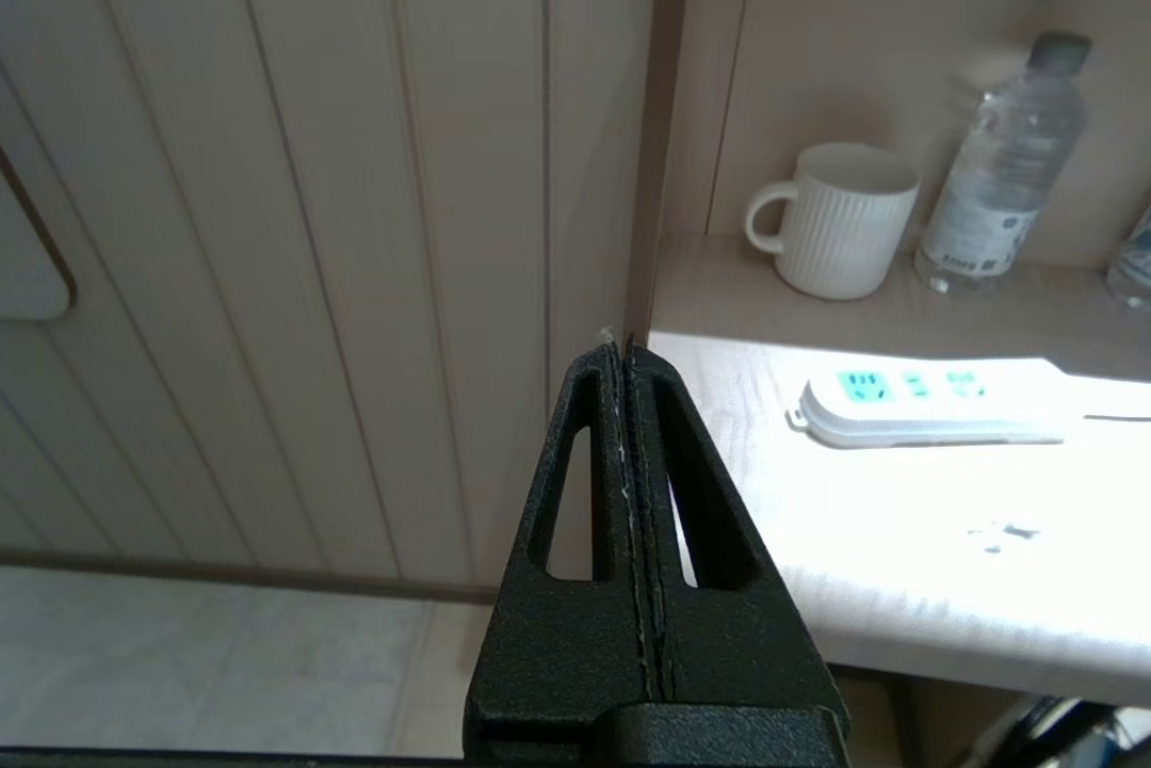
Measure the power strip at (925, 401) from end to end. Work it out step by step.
True size ≈ 16.3 cm
Edge pixels: (799, 405), (1071, 397)
Size in the image = √((1071 − 799)² + (405 − 397)²) = 272 px
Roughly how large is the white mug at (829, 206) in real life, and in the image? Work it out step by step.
True size ≈ 11.8 cm
Edge pixels: (796, 288), (856, 144)
Size in the image = √((856 − 796)² + (288 − 144)²) = 156 px
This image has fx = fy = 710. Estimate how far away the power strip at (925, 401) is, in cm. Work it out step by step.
Depth = focal length × true size ÷ size in the image = 710 × 16.3 ÷ 272 = 42.5 cm
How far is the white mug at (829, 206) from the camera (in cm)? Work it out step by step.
Depth = focal length × true size ÷ size in the image = 710 × 11.8 ÷ 156 = 53.7 cm
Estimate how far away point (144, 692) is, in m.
1.050
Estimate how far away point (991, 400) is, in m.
0.422
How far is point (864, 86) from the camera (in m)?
0.521
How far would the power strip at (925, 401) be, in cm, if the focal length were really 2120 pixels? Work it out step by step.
Depth = focal length × true size ÷ size in the image = 2120 × 16.3 ÷ 272 = 127.0 cm
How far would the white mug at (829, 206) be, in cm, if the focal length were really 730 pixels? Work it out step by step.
Depth = focal length × true size ÷ size in the image = 730 × 11.8 ÷ 156 = 55.2 cm
